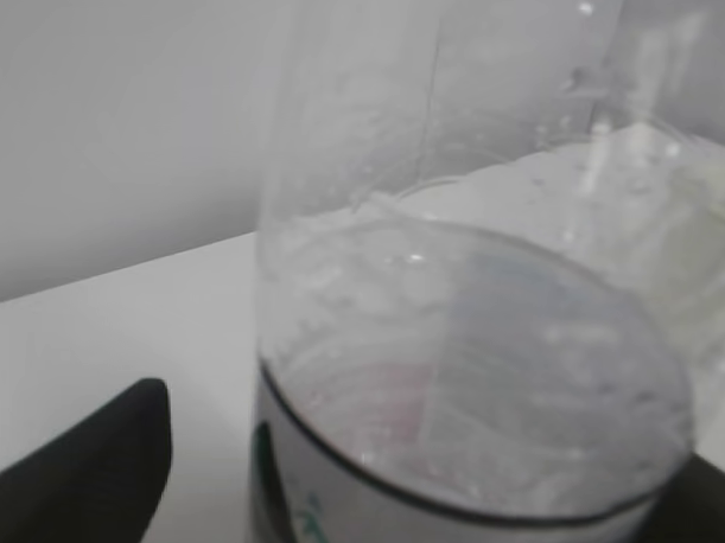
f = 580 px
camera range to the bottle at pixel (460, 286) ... 34 cm
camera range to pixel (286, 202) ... 42 cm
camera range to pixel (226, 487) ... 20 cm
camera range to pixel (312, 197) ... 43 cm
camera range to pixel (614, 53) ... 72 cm
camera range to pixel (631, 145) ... 65 cm
